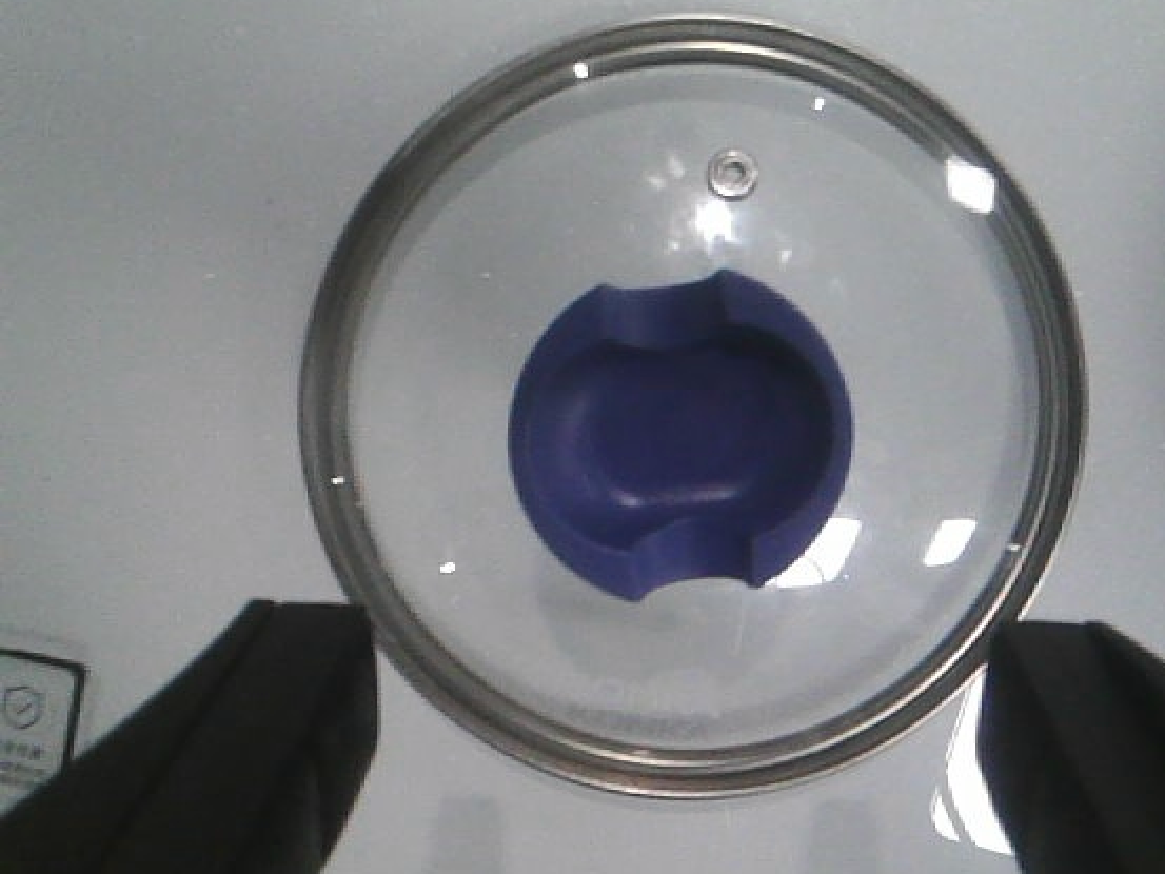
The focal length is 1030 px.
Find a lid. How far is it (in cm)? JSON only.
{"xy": [689, 411], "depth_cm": 19.0}
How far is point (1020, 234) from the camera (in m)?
0.225
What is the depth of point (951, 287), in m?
0.232
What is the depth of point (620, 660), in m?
0.244
